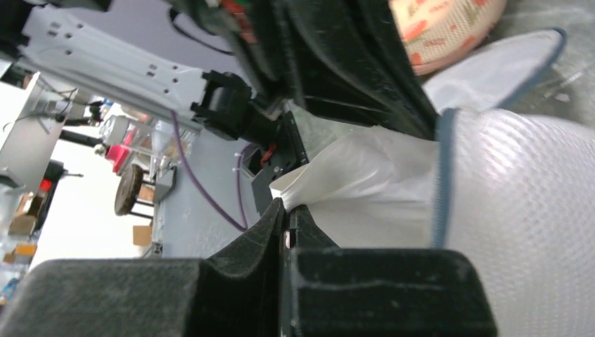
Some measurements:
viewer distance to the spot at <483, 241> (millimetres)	125
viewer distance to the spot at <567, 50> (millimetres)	250
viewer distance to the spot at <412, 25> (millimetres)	327
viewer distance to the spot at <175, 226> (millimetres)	743
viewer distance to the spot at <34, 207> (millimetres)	2276
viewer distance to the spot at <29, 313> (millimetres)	30
